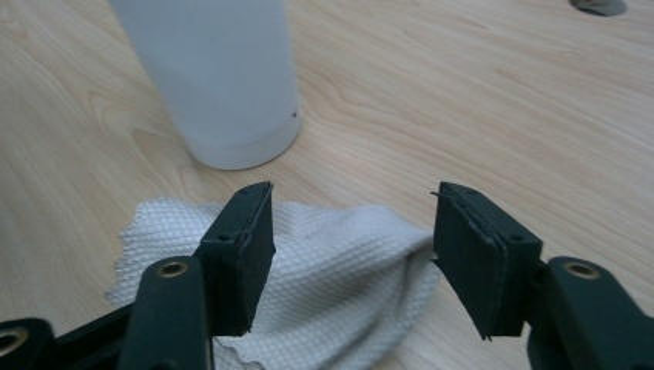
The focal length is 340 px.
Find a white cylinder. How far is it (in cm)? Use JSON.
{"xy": [212, 43], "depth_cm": 15.3}
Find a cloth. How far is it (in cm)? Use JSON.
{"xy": [352, 278], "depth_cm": 11.8}
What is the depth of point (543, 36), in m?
0.294
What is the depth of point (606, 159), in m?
0.212
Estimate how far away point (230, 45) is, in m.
0.157
